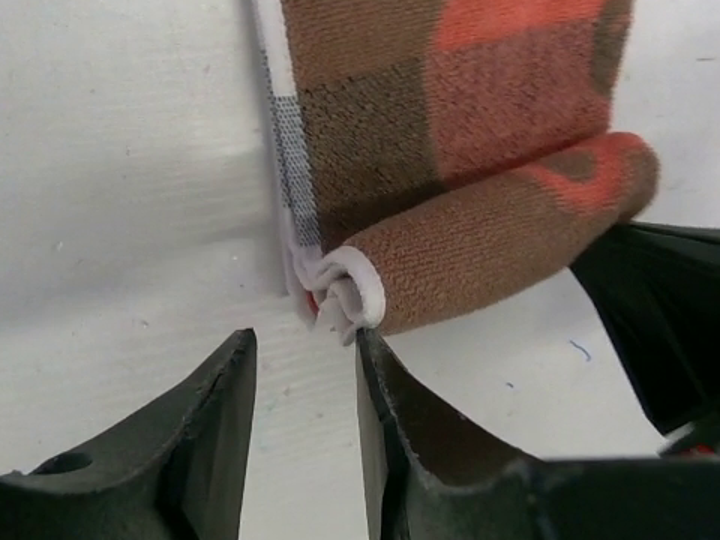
### closest to cam between the surface at 456,399 and the surface at 320,77?
The surface at 320,77.

### Find the depth of the surface at 321,486.
242mm.

### What depth does the camera see the surface at 332,89 at?
163mm.

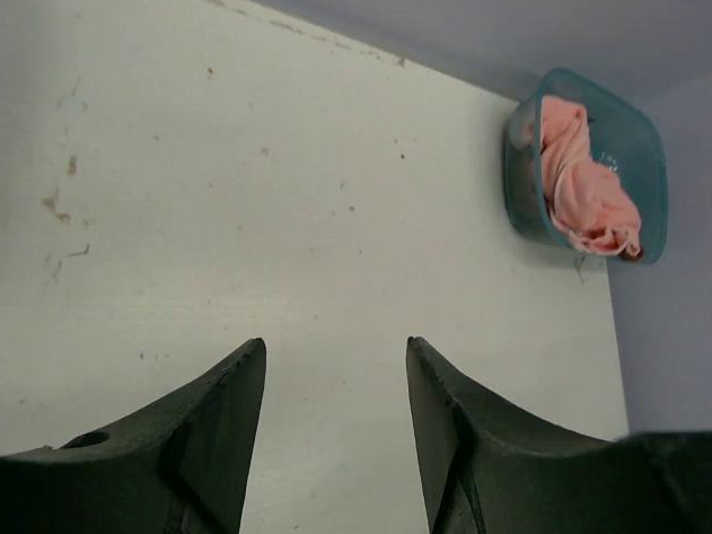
### closest to cam between the surface at 453,478 and the surface at 401,307?
The surface at 453,478.

### Find the depth of the surface at 630,383.
768mm.

### What depth does the camera see the surface at 656,116 at?
751mm.

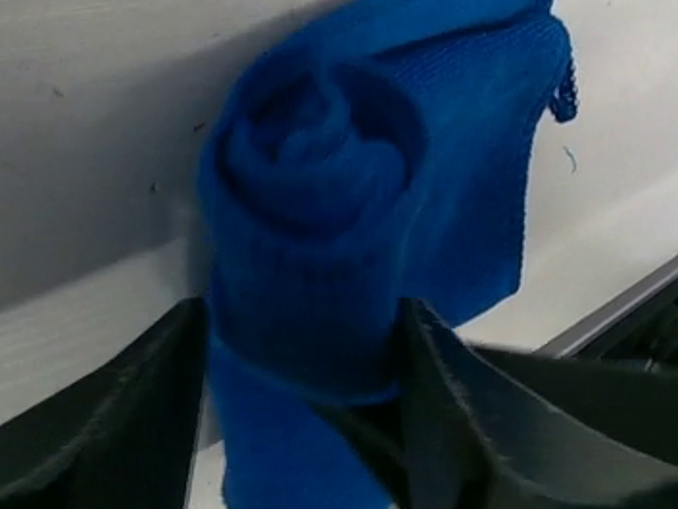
### Find the depth of the surface at 356,352.
146mm.

### What depth does the camera see the surface at 333,129 at?
135mm.

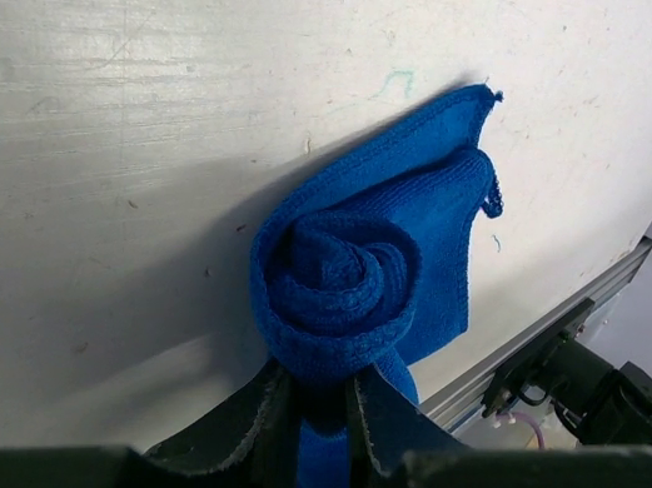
### Find the depth of the surface at 135,183.
109mm.

### What depth does the camera see the surface at 277,219 at?
134mm.

